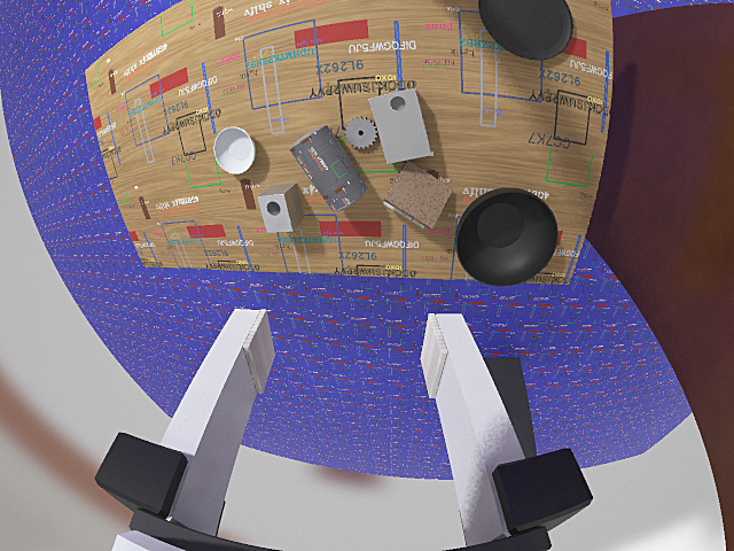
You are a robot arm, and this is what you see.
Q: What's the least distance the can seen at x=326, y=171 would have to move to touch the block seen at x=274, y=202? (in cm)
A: 4.4
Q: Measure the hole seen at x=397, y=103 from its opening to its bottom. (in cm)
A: 1.1
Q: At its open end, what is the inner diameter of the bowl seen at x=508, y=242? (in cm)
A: 16.2
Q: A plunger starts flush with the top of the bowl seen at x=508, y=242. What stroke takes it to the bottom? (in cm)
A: 5.6
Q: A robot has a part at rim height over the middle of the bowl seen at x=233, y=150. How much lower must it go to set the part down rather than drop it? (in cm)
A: 2.0
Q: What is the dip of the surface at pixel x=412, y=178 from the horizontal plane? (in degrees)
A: 38
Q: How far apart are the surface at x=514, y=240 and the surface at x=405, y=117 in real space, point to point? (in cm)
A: 27.5
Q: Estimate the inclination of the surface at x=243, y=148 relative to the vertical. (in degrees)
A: 89
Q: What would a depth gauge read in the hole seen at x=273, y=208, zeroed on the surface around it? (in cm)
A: 2.1
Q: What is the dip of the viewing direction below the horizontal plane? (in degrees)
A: 53
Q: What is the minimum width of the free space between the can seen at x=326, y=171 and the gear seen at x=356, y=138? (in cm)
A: 1.3
